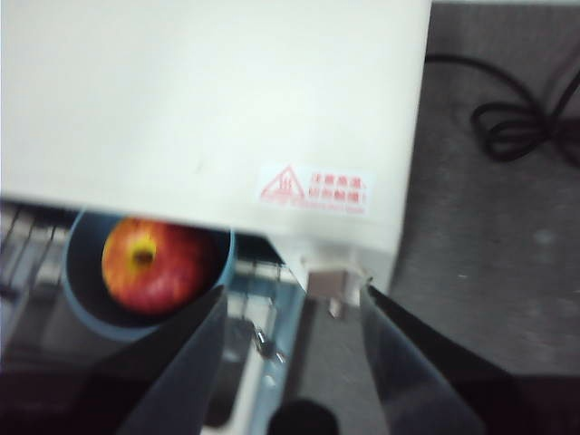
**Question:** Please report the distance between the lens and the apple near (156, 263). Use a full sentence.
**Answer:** The camera sees the apple near (156, 263) at a depth of 0.257 m.

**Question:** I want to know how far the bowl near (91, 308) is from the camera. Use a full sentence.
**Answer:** The bowl near (91, 308) has a depth from the camera of 0.260 m.

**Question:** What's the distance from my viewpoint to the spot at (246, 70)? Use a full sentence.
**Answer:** The photo places the spot at (246, 70) at a depth of 0.214 m.

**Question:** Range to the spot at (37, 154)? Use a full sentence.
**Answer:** In camera coordinates, the spot at (37, 154) has a depth of 0.215 m.

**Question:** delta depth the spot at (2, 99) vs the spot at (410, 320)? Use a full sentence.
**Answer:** The spot at (2, 99) is more remote from the camera than the spot at (410, 320) by 0.125 m.

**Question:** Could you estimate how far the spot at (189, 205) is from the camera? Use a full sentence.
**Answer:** Measured from the camera, the spot at (189, 205) is 0.193 m away.

